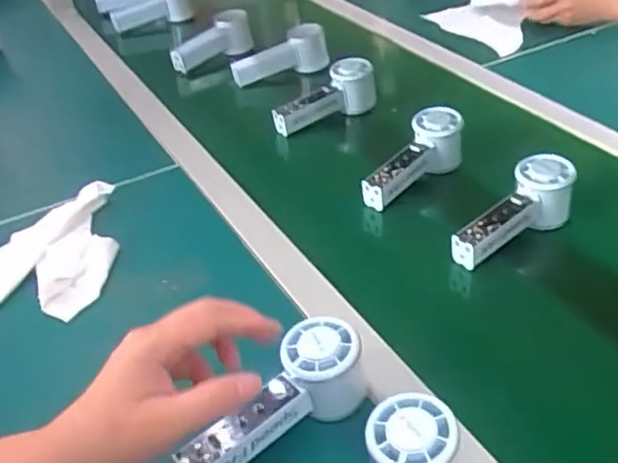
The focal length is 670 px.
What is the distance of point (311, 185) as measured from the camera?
1.04m

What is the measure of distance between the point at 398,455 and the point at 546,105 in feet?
2.06

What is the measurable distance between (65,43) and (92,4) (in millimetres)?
125

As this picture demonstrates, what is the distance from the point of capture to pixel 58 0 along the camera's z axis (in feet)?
4.34

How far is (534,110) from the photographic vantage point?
0.90 m

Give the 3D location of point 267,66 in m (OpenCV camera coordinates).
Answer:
(-0.062, -0.246, 1.000)

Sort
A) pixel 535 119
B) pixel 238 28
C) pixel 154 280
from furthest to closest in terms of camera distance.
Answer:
pixel 238 28 > pixel 535 119 > pixel 154 280

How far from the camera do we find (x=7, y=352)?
0.61m

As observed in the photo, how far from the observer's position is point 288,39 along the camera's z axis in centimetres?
98.5

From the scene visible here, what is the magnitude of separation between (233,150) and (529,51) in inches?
19.58

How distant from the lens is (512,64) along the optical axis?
1.02m

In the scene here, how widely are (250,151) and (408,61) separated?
1.063 feet

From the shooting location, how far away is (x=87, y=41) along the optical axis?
1.20m

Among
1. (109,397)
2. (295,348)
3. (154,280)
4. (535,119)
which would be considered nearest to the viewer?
(109,397)

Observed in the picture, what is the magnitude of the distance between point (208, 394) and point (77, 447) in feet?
0.24

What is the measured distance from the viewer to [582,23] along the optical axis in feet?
3.51

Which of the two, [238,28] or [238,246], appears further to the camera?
[238,28]

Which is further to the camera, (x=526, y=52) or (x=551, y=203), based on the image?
(x=526, y=52)

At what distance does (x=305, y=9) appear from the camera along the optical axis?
54.18 inches

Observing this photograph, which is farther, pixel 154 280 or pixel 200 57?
pixel 200 57

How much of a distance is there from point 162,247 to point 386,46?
0.69 metres

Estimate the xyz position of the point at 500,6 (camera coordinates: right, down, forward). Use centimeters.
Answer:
(33.0, -38.9, 114.1)

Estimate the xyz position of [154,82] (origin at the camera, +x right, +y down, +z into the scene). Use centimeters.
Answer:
(-25.6, -24.9, 113.2)
